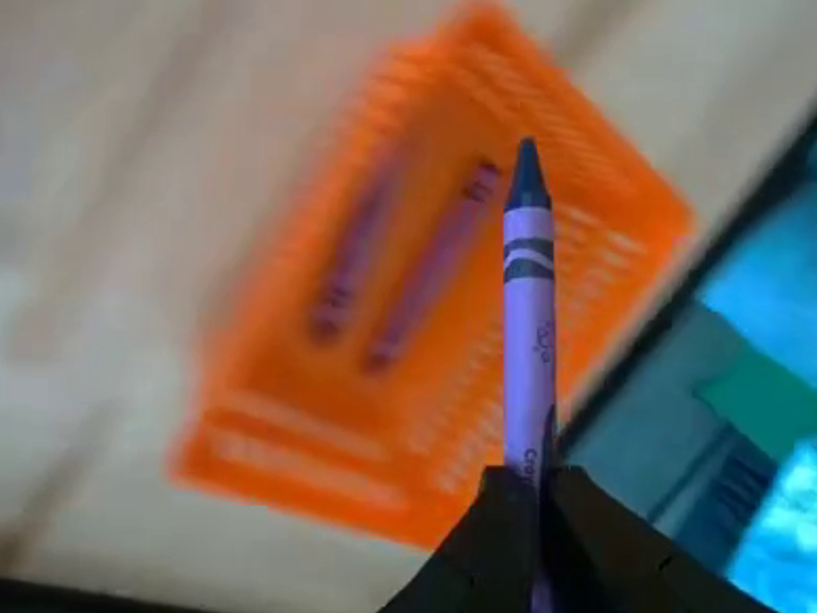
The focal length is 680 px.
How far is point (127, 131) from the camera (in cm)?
19.2
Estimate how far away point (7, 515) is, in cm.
23.4
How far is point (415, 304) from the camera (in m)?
0.26
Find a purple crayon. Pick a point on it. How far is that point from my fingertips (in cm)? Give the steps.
Where the fingertips would meet: pixel (537, 504), depth ≈ 11.0 cm
Purple crayon: pixel (453, 234), depth ≈ 25.5 cm
Forward = object depth − fingertip depth = 25.5 − 11.0 = 14.5 cm
Right of the fingertips ≈ -1.8 cm
Down from the fingertips ≈ -7.5 cm
Total distance = √(forward² + right² + down²) = √(14.5² + (-1.8)² + (-7.5)²) = 16.4 cm
